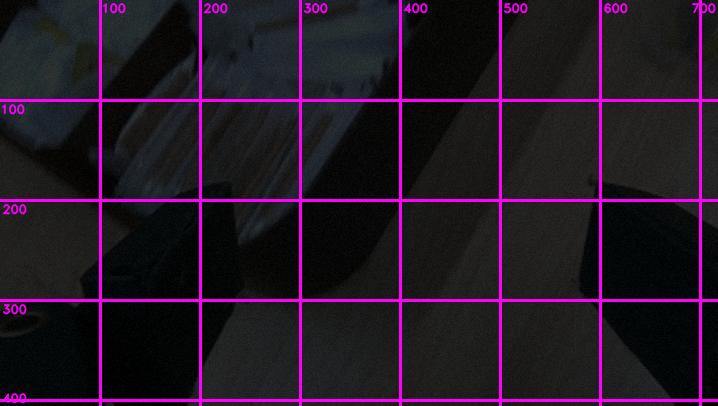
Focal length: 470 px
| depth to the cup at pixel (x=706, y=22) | 0.163 m |
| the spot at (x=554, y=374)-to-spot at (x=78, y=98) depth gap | 0.063 m |
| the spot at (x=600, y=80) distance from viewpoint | 0.193 m |
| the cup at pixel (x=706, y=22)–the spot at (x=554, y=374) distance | 0.135 m |
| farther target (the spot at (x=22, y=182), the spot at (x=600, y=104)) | The spot at (x=22, y=182) |
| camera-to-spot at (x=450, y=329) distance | 0.172 m |
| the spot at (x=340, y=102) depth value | 0.168 m |
